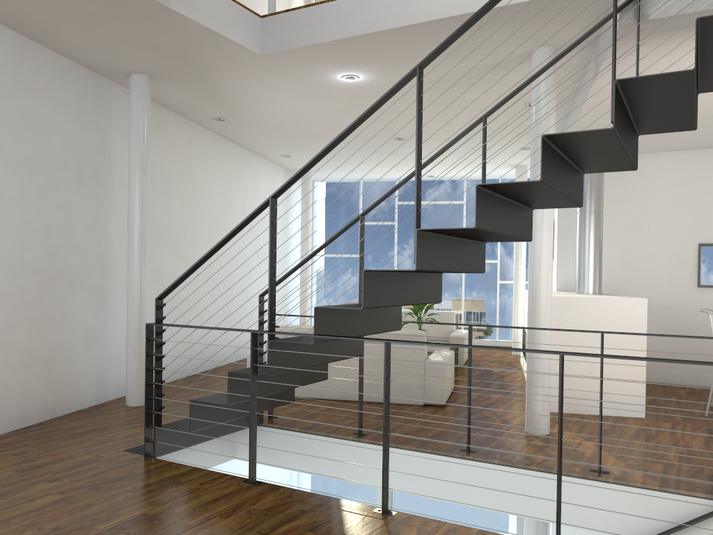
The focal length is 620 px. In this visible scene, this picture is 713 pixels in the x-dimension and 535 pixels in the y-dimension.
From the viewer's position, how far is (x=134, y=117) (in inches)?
175

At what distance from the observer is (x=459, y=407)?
15.2 ft

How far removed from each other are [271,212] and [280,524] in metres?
1.35

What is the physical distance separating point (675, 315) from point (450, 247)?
3981 millimetres

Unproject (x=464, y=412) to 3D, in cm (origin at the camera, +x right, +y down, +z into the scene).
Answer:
(78, 93, 446)

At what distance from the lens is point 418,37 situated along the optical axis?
3.71 metres

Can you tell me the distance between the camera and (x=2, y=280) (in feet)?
11.9

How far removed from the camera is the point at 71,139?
13.8ft

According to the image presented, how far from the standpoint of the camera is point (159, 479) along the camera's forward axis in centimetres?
290

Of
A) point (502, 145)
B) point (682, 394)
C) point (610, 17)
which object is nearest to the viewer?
point (610, 17)

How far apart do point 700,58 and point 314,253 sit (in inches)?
88.0

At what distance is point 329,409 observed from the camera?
4.48 meters

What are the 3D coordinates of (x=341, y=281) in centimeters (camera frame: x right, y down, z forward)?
(-23, -4, 943)

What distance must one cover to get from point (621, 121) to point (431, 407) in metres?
2.77

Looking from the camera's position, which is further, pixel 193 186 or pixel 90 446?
pixel 193 186

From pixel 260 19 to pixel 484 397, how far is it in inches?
129

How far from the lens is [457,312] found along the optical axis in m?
9.02

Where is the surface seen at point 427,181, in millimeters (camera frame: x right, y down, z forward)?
(1045, -1511, 9129)

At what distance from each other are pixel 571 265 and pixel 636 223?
72cm

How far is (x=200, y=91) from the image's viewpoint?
16.0 feet

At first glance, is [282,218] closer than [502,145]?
No

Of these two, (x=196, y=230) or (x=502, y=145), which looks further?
(x=502, y=145)

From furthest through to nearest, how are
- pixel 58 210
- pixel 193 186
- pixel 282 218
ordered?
pixel 282 218 → pixel 193 186 → pixel 58 210
